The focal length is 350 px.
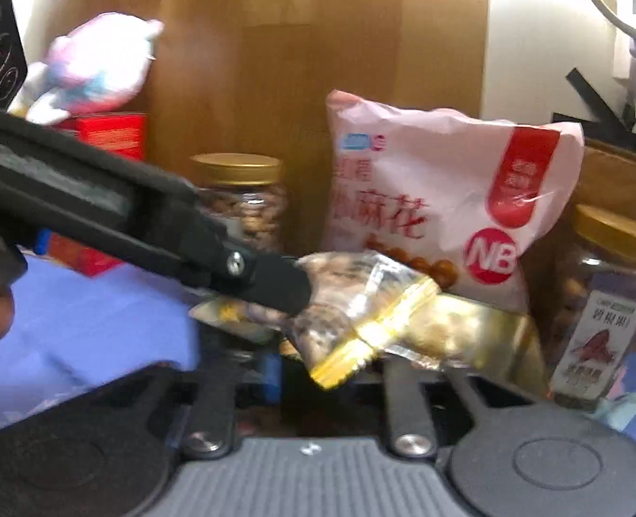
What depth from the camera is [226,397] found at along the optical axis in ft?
0.236

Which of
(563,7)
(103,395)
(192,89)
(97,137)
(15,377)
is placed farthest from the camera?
(192,89)

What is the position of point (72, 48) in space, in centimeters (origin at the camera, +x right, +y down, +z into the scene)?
(-27.7, -23.9, 27.8)

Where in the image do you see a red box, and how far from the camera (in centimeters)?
(113,136), 35.1 centimeters

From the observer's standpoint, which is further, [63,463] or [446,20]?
[446,20]

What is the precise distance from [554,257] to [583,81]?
185mm

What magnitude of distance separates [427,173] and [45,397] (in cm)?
34.3

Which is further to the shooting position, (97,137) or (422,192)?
(97,137)

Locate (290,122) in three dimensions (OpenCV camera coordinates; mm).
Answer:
(-29, -146, 361)

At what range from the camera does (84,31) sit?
0.950ft

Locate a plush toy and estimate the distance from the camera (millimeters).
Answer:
[89, 64], 286 millimeters

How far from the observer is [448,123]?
0.851 ft

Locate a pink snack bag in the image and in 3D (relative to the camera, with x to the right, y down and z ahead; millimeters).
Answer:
(427,198), at (86, -47, 266)

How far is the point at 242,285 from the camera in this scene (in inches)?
4.11

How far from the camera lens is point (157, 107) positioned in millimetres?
416

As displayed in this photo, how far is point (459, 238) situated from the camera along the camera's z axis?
254 mm

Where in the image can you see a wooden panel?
(293, 46)

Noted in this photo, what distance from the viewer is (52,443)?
0.044 m

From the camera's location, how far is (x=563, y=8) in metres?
0.223

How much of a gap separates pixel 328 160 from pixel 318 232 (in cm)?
7.8

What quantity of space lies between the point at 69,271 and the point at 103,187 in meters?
0.411
